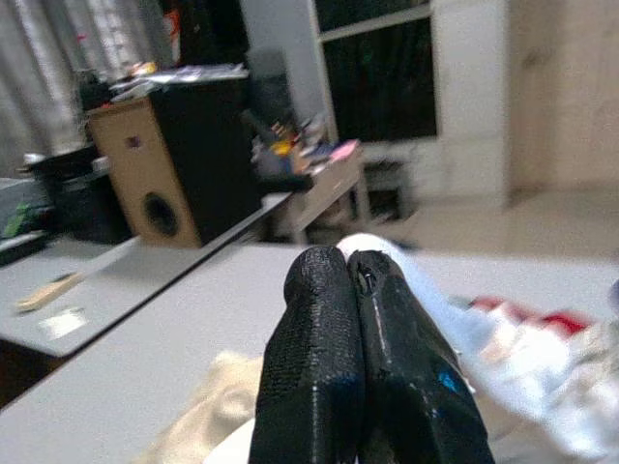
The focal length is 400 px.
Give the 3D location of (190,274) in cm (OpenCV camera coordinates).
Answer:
(-25.2, 9.0, 81.5)

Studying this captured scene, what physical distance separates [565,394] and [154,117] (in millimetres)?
792

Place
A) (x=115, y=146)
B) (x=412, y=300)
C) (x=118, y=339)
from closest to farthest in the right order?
1. (x=412, y=300)
2. (x=118, y=339)
3. (x=115, y=146)

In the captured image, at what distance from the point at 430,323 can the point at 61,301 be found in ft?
3.015

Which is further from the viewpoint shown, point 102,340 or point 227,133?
point 227,133

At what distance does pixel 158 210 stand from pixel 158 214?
1.1cm

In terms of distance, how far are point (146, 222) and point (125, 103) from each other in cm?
28.8

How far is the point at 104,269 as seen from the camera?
2.980ft

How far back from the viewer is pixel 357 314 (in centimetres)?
7.3

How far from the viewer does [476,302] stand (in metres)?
0.537

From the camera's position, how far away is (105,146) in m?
0.908

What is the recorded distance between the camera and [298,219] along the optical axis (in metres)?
1.212

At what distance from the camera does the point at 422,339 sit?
6.6cm

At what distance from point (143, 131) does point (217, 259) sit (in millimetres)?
308

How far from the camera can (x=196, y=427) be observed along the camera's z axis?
32.2 cm

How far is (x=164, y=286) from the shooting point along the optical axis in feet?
2.572

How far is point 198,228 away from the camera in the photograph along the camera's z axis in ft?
2.919

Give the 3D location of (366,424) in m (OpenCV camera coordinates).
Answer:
(0.008, 0.030, 0.061)

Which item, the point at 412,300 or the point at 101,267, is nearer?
the point at 412,300

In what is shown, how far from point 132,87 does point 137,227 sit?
13.60 inches

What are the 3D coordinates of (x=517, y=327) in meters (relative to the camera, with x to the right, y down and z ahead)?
(0.184, 0.087, 0.353)

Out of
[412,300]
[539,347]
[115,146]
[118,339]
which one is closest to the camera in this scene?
[412,300]

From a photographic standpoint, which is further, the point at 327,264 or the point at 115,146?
the point at 115,146
